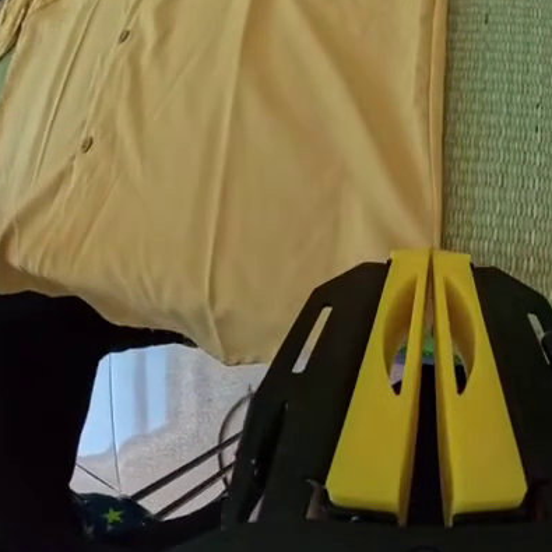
Not the pixel distance, the real one: how far is point (143, 111) from point (133, 70)?
Somewhere around 5.3cm.
Is point (253, 21) less than 60cm out from the lens? (Y/N)
Y
what is distance of point (452, 143) to the camera
The camera is 19.1cm from point (452, 143).
Point (383, 108) and point (143, 111): which one is nearer to the camera?
Point (383, 108) sits closer.
